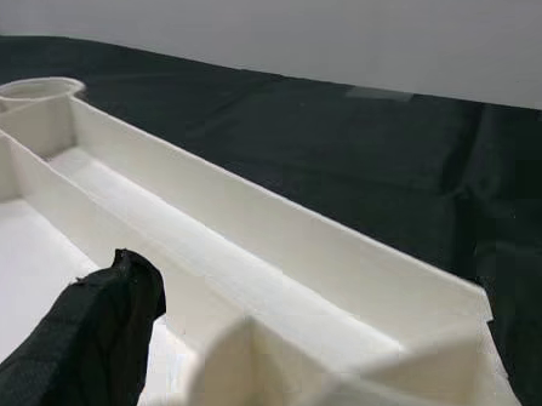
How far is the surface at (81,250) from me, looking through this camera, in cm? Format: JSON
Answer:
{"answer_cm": 23.8}
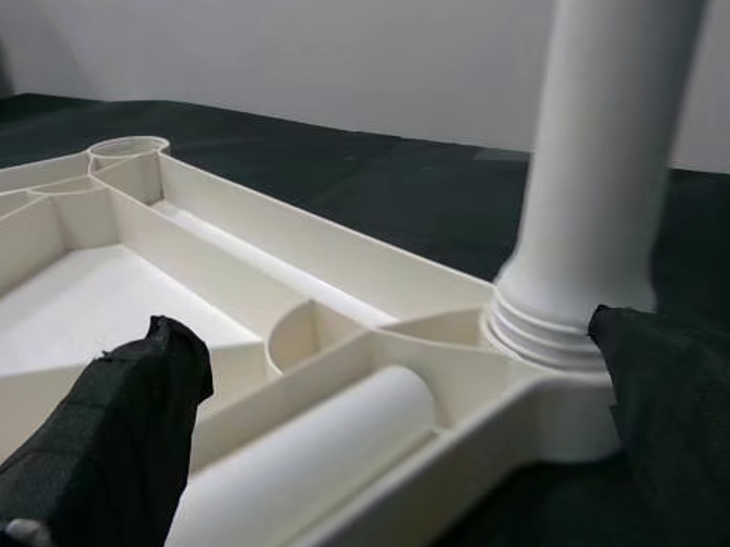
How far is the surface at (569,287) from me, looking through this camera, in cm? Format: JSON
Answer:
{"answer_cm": 18.4}
